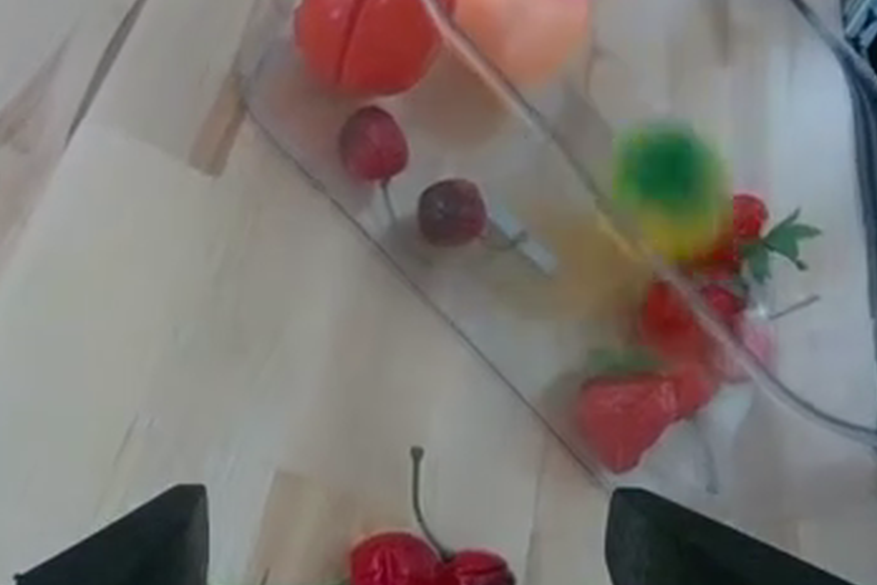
With the gripper as reference, the stem at x=417, y=450 sits to the right.
For the fingertips to be even with the red berry at x=394, y=561, the arm must advance 91 millimetres.
In this camera frame, the fingers aim at the red berry at x=394, y=561 once they move down.
